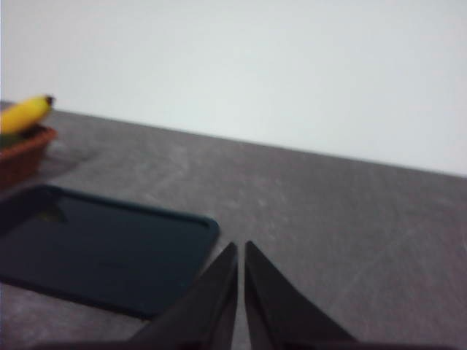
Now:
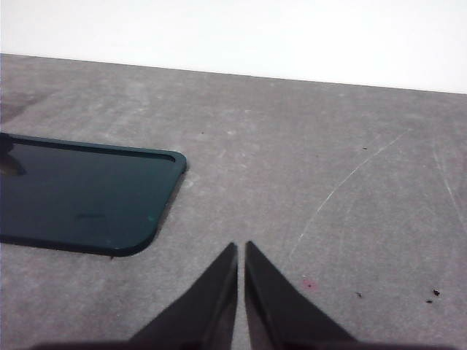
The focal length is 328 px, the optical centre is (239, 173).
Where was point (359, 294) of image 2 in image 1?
out of view
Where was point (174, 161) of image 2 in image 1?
[207, 227]
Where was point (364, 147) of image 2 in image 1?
[392, 229]
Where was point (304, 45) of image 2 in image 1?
[336, 124]
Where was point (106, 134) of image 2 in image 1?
[148, 195]
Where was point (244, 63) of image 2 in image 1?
[278, 135]
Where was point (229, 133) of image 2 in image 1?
[260, 203]
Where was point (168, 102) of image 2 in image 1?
[205, 167]
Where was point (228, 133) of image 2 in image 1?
[259, 202]
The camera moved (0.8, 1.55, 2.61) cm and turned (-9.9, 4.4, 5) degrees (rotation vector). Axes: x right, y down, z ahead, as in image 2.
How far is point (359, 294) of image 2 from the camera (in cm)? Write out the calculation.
Same point in image 1: out of view, so can't triangulate
Depth by eye ~ 25.0 cm
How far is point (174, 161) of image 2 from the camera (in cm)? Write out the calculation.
Same point in image 1: (207, 227)
Lens distortion: small
With the camera's turn undone = (207, 227) rotated by (9.9, -4.4, -5) degrees = (184, 174)
Disparity in y = 174 - 161 = 13 px
Pixels from centre = 174 - 173 = 1 px
Depth = (focal length * move down - pixels from centre * move ahead) / disparity = (328 * 1.55 - 1 * 2.61) / 13 = (508.4 - 2.61) / 13 = 505.79 / 13 = 38.9 cm
